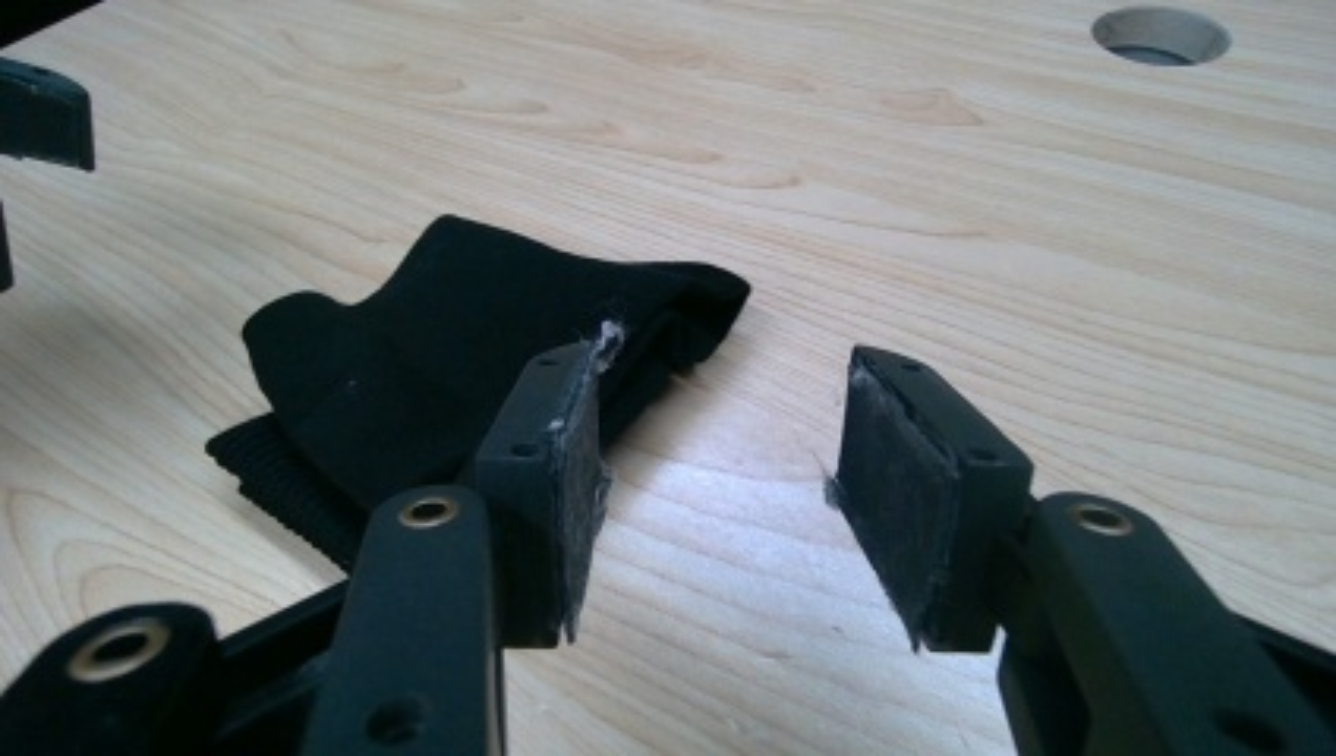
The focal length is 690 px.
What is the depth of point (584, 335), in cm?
17.0
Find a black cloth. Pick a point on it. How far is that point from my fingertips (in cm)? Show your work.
Where the fingertips would meet: at (721, 417), depth ~ 11.2 cm
Black cloth: at (385, 370), depth ~ 16.4 cm
Ahead = object depth - fingertip depth = 16.4 - 11.2 = 5.2 cm
Right of the fingertips ~ -7.6 cm
Down from the fingertips ~ -0.8 cm
Total distance = sqrt(ahead**2 + right**2 + down**2) = sqrt(5.2**2 + (-7.6)**2 + (-0.8)**2) = 9.2 cm
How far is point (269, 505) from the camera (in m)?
0.17
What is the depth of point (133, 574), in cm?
17.4
